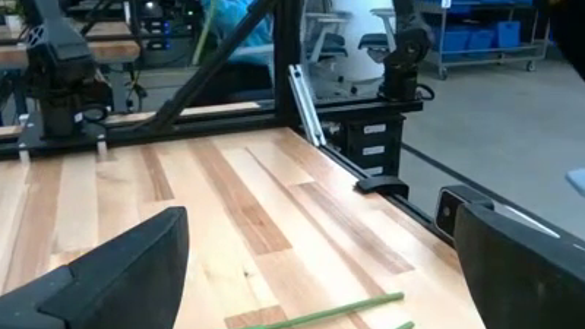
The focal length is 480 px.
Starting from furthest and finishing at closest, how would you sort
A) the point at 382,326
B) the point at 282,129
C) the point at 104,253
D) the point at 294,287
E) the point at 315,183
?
the point at 282,129 > the point at 315,183 > the point at 294,287 > the point at 382,326 > the point at 104,253

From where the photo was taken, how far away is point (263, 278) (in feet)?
1.42

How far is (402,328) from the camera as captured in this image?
14.68 inches

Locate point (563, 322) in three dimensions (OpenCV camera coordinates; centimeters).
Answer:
(4.1, 2.4, 7.4)

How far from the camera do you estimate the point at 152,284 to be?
0.278 feet

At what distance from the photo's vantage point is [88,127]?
29.60 inches

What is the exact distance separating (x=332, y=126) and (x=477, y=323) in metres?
0.56

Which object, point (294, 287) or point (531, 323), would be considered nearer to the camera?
point (531, 323)

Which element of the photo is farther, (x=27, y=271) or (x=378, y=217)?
(x=378, y=217)

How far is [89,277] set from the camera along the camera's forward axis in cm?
7.1

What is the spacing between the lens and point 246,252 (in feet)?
1.56

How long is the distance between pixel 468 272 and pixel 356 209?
46.0 cm

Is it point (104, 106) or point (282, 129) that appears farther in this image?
point (282, 129)

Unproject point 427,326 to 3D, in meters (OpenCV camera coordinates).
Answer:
(0.105, 0.127, 0.376)

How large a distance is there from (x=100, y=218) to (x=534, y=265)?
1.735 ft

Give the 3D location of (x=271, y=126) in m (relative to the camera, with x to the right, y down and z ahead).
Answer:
(-0.039, -0.069, 0.853)

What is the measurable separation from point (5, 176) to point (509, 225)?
2.329ft

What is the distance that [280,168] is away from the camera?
26.65 inches

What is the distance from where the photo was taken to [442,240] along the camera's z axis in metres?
0.50

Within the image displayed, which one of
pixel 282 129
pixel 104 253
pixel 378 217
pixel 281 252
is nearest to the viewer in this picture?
pixel 104 253

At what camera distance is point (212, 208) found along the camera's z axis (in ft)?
1.85

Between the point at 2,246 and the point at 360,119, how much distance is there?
0.63 meters
